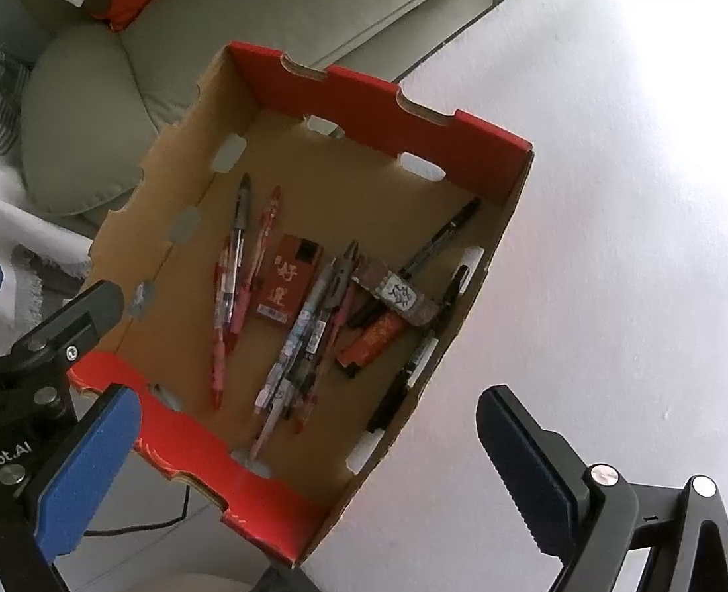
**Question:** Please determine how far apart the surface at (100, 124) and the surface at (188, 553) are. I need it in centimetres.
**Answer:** about 89.0 centimetres

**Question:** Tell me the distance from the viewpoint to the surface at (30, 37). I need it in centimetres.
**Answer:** about 59.5 centimetres

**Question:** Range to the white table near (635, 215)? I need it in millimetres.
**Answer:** about 287 millimetres

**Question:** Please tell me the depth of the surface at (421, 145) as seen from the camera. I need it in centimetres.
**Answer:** about 27.4 centimetres

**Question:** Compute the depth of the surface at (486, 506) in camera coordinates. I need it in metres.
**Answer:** about 0.267 metres

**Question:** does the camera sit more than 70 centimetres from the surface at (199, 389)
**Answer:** no

